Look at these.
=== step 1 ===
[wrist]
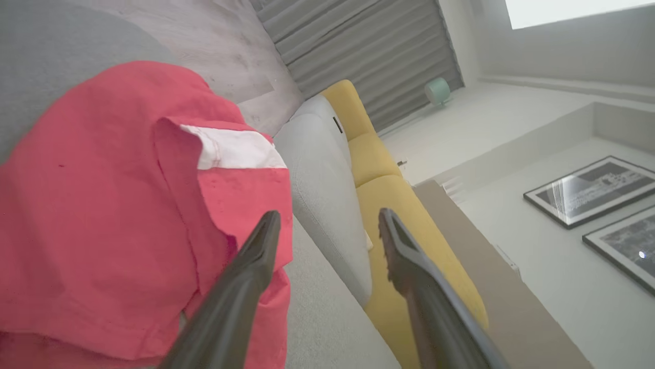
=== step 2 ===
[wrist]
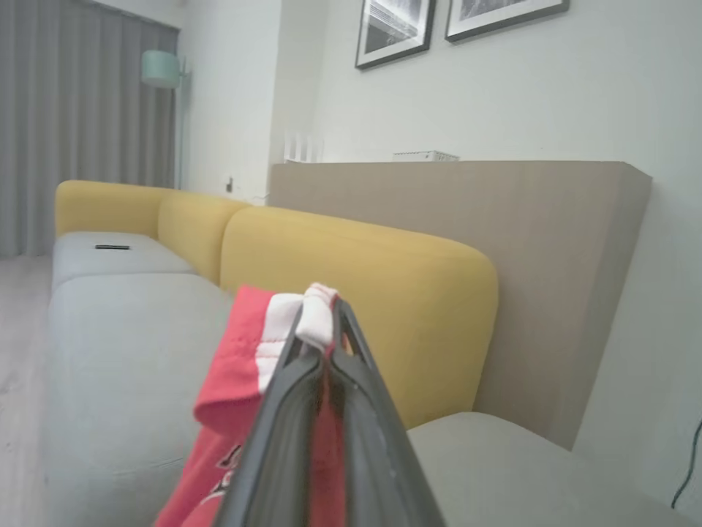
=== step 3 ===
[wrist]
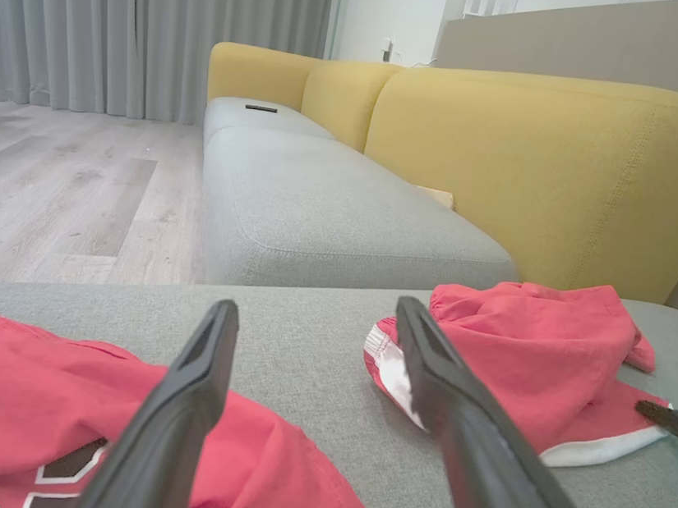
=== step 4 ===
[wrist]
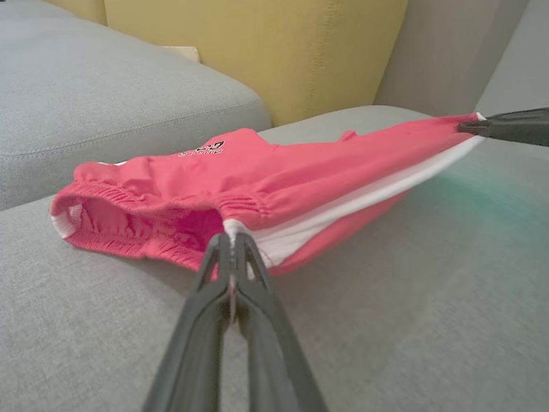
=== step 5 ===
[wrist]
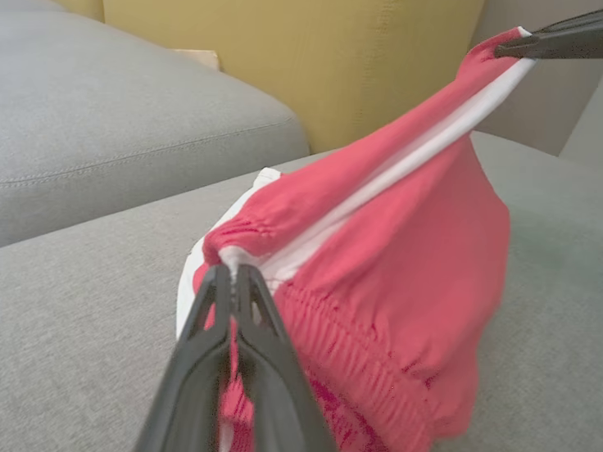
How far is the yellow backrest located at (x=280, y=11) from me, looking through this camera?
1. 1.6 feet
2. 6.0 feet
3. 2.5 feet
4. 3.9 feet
3. 2.5 feet
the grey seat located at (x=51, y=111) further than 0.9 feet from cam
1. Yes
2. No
1. Yes
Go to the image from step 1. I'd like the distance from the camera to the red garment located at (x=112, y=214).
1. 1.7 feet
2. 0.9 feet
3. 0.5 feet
3. 0.5 feet
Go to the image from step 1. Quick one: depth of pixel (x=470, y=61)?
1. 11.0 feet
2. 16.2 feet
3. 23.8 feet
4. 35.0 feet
1. 11.0 feet
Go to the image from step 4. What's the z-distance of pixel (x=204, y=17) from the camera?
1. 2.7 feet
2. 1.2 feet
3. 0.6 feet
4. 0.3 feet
1. 2.7 feet
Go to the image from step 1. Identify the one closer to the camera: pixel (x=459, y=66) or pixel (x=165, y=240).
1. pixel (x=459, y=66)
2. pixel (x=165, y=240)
2. pixel (x=165, y=240)
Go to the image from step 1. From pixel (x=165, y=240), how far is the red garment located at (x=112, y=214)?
0.1 feet
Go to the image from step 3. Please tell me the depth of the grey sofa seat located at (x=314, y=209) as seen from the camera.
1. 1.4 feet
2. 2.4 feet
2. 2.4 feet
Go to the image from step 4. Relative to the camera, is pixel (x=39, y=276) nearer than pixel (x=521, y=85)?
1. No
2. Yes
2. Yes
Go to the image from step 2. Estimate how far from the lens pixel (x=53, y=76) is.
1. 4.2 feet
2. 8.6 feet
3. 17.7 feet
2. 8.6 feet
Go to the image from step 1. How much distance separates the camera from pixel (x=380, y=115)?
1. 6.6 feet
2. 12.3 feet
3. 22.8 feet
2. 12.3 feet
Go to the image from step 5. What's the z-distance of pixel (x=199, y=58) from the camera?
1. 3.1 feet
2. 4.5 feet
1. 3.1 feet
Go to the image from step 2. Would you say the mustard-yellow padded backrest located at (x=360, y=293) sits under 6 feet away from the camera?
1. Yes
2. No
1. Yes
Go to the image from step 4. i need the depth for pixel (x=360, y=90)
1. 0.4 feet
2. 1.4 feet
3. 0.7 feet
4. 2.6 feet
4. 2.6 feet
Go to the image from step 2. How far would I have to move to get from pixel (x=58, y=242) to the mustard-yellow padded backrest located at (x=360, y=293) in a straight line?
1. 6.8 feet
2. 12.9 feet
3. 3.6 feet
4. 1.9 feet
1. 6.8 feet
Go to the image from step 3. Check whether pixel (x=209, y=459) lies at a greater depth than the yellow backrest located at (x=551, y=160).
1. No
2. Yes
1. No
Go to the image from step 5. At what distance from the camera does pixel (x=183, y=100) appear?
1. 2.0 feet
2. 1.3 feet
1. 2.0 feet
